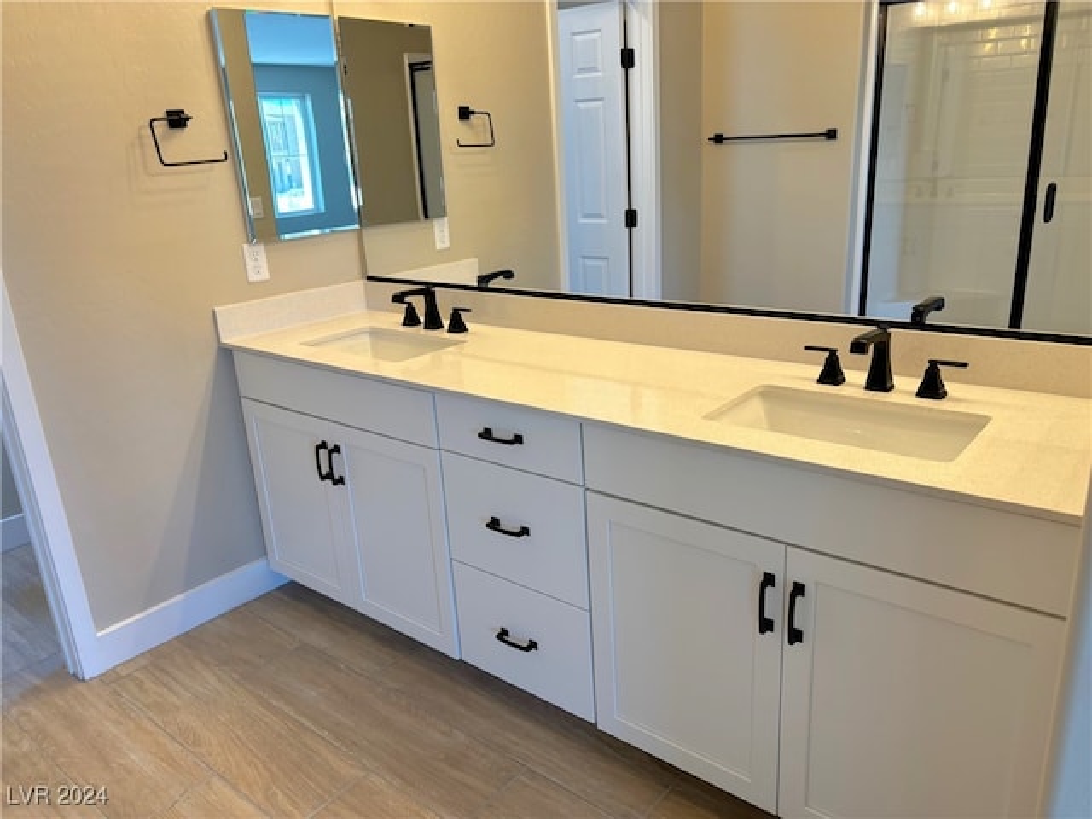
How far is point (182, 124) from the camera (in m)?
2.20
